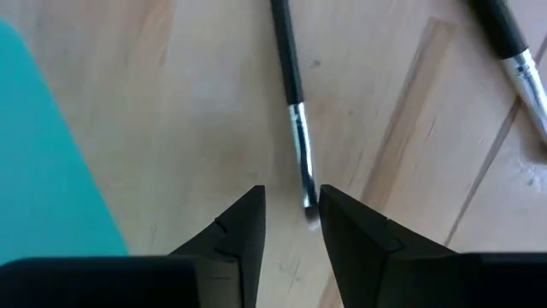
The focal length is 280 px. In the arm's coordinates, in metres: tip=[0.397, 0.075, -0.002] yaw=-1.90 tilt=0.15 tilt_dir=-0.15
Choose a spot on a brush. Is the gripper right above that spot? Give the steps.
Brush: at (290, 94)
Spot straight below the gripper: (298, 195)
Error right in the image ~ -0.004 m
Error up in the image ~ 0.041 m
Image right, in the arm's axes = (cos(yaw), sin(yaw)) = (cos(-1.90), sin(-1.90)) = (-0.323, -0.946)
Image up, in the arm's axes = (-sin(yaw), cos(yaw)) = (0.946, -0.323)
Move = error right * image right + error up * image up = -0.004 * (-0.323, -0.946) + 0.041 * (0.946, -0.323) = (0.040, -0.009) m
Goal = tip + move = (0.397, 0.075) + (0.040, -0.009) = (0.437, 0.066) m
Length of the move = sqrt(0.040**2 + (-0.009)**2) = 0.041 m
Lined up (within 0.02 m)? 0.041 >= 0.02, so no
